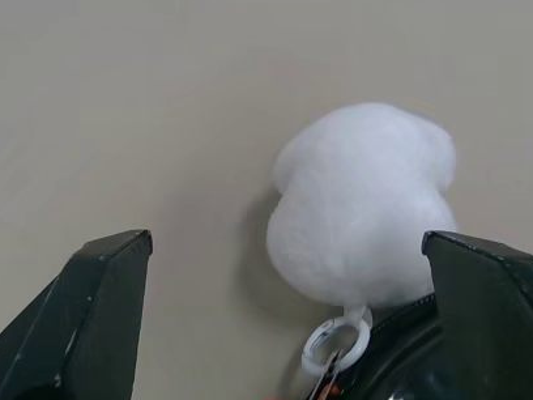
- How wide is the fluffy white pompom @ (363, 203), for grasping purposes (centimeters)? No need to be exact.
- about 5cm
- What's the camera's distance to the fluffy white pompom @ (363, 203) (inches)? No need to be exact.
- about 6in
